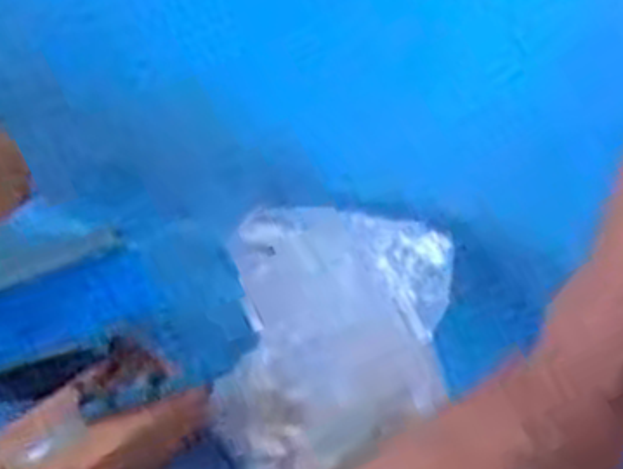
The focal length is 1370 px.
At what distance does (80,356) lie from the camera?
0.71m

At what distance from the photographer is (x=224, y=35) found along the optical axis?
2.690 ft

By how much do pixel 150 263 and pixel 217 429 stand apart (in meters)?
0.10

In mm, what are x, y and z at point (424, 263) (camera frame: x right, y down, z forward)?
(55, 14, 676)

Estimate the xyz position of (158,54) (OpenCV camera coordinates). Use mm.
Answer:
(-91, -108, 819)

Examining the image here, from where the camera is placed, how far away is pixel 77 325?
2.302 feet

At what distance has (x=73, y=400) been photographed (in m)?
0.67

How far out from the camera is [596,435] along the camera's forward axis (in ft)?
1.67

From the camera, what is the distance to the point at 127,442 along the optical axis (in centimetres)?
67.1

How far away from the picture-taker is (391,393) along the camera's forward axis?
2.190ft

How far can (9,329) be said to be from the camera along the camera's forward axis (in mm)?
696

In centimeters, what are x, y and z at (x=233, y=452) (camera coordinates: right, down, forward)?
(-3.9, 10.9, 68.7)

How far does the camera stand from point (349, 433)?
2.170ft

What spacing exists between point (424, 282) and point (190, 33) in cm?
23.5

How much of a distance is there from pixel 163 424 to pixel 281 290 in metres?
0.10
